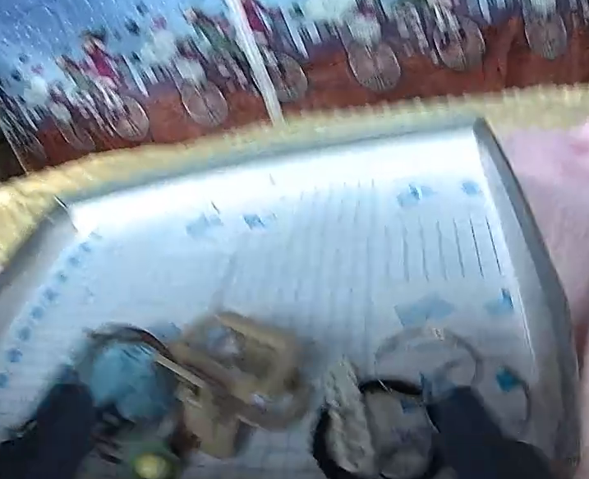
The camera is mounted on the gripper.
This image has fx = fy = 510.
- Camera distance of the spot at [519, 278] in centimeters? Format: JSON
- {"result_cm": 22.8}
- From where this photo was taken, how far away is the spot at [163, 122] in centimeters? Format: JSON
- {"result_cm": 108.0}
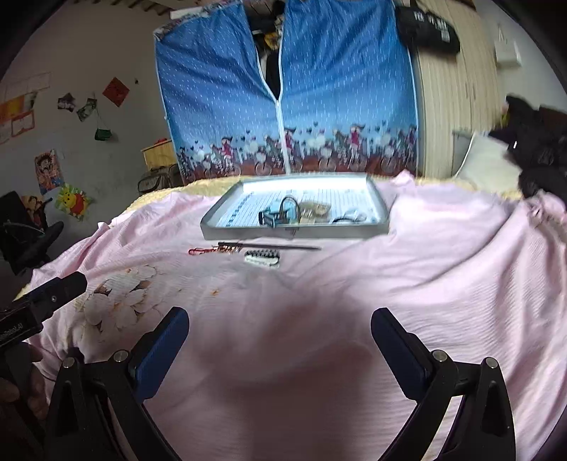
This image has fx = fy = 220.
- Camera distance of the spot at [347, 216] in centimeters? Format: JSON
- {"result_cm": 40.5}
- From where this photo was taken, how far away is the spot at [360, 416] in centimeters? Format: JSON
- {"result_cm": 11.8}
